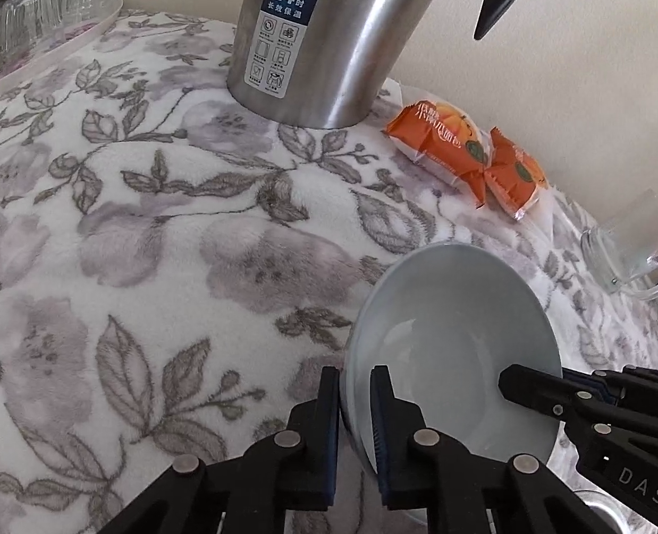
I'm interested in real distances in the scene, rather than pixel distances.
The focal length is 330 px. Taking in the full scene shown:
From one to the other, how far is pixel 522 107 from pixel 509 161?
0.160 m

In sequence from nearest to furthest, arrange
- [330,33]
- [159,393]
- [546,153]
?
[159,393] → [330,33] → [546,153]

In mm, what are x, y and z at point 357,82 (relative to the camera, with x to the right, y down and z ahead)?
(18, -132, 206)

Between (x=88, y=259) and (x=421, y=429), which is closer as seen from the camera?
(x=421, y=429)

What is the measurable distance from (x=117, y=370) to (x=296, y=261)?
0.104 m

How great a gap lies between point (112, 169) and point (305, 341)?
0.152 m

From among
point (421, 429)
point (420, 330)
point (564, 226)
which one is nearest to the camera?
point (421, 429)

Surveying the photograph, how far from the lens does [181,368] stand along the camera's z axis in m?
0.128

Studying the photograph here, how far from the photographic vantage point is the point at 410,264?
0.409 feet

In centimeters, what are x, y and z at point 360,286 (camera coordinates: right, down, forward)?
(1.6, 1.0, 17.2)

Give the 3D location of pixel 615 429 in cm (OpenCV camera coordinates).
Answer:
(9.7, 5.3, 6.8)

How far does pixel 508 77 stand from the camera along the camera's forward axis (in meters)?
0.288

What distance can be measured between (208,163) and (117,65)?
0.576 ft

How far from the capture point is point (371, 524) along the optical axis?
4.56 inches

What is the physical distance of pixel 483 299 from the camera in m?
0.146

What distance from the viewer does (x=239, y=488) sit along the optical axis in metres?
0.057

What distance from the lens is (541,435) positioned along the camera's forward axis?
0.116m

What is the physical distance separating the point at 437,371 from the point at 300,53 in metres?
0.200

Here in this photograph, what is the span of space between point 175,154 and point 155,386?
0.134 meters

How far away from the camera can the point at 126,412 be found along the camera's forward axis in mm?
111

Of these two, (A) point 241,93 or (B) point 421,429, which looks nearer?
(B) point 421,429

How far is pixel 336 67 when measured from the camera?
7.36 inches

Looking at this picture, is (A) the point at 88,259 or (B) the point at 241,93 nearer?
(A) the point at 88,259
